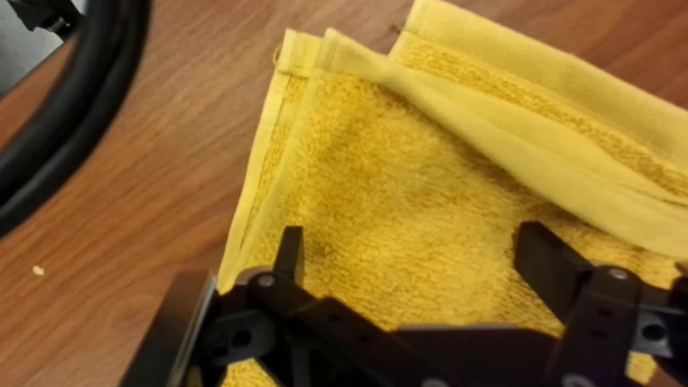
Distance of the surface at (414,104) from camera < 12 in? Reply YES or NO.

YES

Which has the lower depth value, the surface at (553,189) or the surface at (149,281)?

The surface at (553,189)

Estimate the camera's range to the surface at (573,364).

About 3.0 in

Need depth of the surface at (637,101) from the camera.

About 6.0 in

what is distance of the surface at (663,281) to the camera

About 6.4 in

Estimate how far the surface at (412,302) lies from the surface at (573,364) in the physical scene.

About 3.9 in

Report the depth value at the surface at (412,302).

About 6.7 in

